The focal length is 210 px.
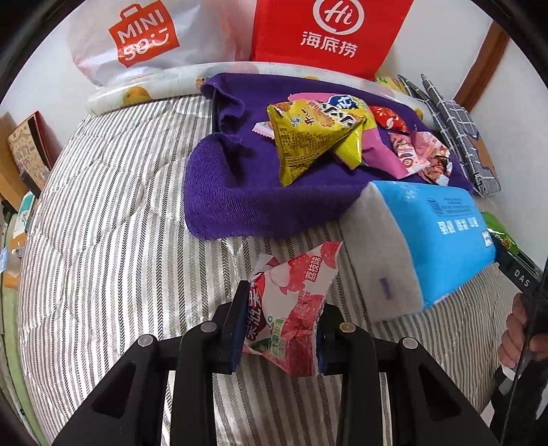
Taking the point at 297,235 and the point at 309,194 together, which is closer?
the point at 309,194

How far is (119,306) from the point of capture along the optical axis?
108 mm

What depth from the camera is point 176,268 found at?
13.0 cm

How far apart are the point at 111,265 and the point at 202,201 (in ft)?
0.29

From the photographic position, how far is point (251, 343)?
0.10 meters

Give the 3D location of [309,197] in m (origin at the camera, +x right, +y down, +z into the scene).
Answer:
(0.020, -0.023, 0.134)

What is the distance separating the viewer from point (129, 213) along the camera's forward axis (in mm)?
142

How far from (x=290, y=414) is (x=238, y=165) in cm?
18.9

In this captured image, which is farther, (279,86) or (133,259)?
(279,86)

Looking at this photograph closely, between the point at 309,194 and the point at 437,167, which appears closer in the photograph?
the point at 309,194

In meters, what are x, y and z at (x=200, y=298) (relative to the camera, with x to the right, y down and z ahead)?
(-0.049, 0.042, 0.124)

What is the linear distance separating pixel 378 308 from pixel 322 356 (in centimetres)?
7.9

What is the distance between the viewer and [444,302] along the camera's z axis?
0.499ft

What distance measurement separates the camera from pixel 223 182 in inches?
4.83

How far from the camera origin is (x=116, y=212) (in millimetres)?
139

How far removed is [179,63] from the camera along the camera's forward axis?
7.64 inches

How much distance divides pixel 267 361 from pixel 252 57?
39.7 centimetres

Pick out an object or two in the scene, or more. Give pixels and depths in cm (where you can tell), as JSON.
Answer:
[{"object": "white plastic bag", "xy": [136, 38]}, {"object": "striped bed cover", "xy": [112, 213], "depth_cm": 13.8}, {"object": "blue tissue pack", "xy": [442, 236], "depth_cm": 10.9}, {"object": "yellow packet", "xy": [308, 137], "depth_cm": 13.4}, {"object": "purple towel", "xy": [226, 192], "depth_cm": 12.0}]
